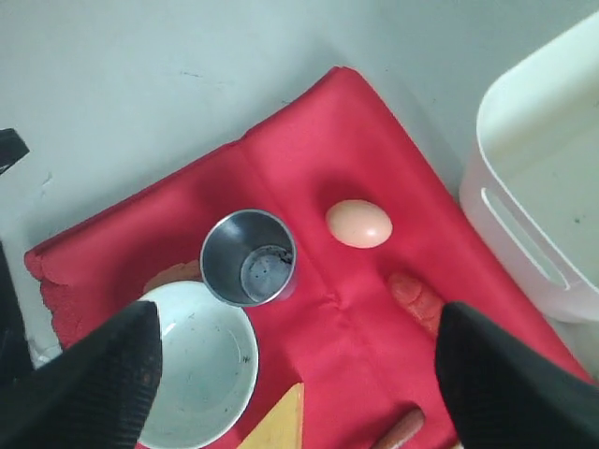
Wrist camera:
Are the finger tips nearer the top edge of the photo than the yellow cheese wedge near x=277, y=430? yes
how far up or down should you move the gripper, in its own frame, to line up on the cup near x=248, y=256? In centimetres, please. down: 12.7cm
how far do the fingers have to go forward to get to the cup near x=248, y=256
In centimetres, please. 29.7cm
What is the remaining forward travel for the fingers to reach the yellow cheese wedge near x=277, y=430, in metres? 0.177m
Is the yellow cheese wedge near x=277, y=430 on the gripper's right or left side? left
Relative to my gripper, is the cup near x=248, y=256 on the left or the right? left
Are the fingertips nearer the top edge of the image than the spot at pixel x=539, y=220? no
